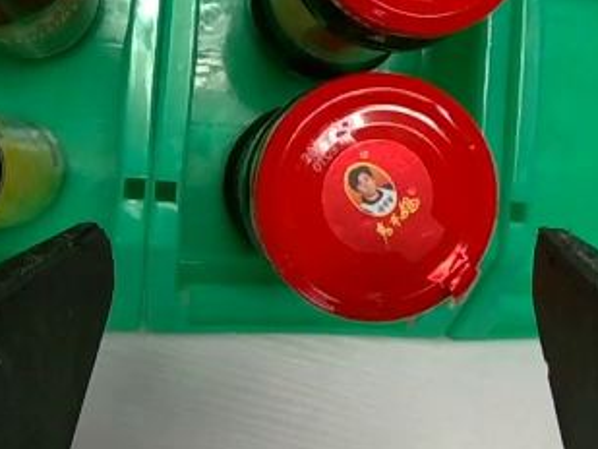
<question>Quick one: depth of pixel (x=60, y=289)? Answer in a sentence.</question>
<answer>In this image, the depth of pixel (x=60, y=289) is roughly 0.129 metres.</answer>
<question>From the camera's point of view, is pixel (x=364, y=78) or pixel (x=283, y=308) farther away? Answer in a sentence.</question>
<answer>Comparing pixel (x=364, y=78) and pixel (x=283, y=308), the more distant object is pixel (x=283, y=308).</answer>
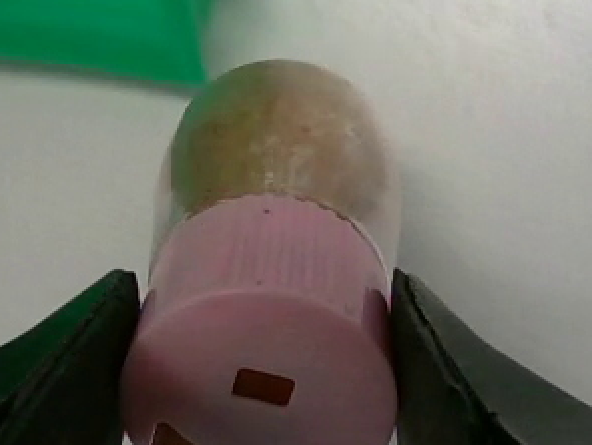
<question>Quick one: depth of pixel (x=403, y=388)? Answer in a sentence.</question>
<answer>In this image, the depth of pixel (x=403, y=388) is roughly 0.130 metres.</answer>
<question>From the camera's point of view, is pixel (x=425, y=148) or pixel (x=299, y=172) farther away? Answer in a sentence.</question>
<answer>Comparing pixel (x=425, y=148) and pixel (x=299, y=172), the more distant object is pixel (x=425, y=148).</answer>
